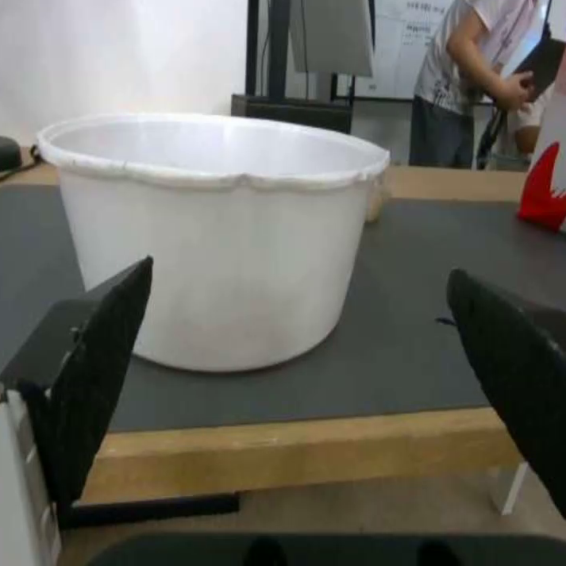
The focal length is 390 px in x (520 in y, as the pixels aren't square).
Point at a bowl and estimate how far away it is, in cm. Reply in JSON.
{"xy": [221, 233], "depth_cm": 18.8}
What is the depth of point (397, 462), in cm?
21.7
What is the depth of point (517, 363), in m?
0.09
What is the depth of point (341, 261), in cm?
23.5
